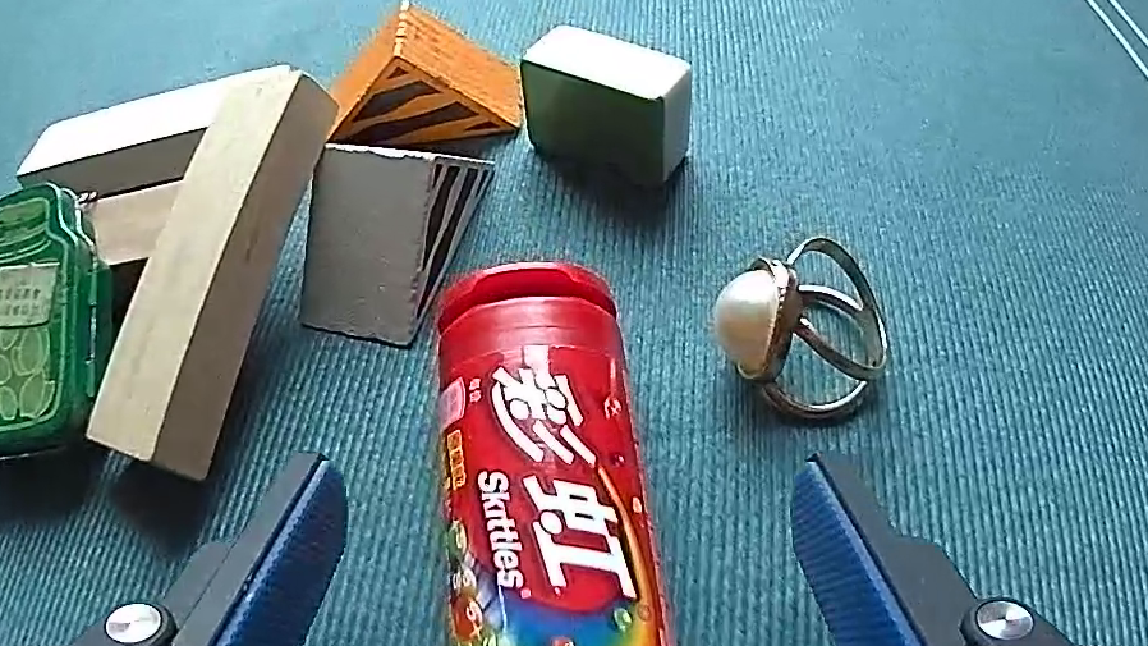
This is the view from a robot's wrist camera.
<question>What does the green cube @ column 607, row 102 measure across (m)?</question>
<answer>Approximately 0.043 m</answer>
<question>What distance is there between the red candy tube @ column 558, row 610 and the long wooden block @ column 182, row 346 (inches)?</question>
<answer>Approximately 3.5 in</answer>
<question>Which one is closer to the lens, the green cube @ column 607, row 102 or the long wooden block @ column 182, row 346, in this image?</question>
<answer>The long wooden block</answer>
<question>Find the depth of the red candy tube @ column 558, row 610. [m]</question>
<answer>Approximately 0.103 m</answer>
